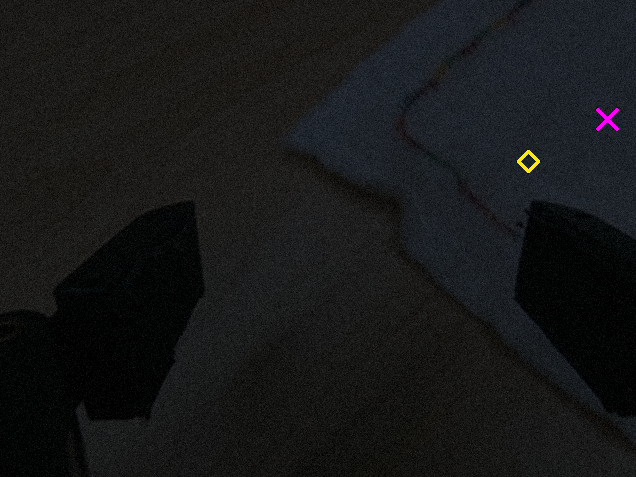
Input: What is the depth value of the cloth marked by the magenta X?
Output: Its depth is about 15.9cm.
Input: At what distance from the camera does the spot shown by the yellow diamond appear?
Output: 15.1cm from the camera.
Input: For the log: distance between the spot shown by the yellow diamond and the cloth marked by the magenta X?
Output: Somewhere around 4.0cm.
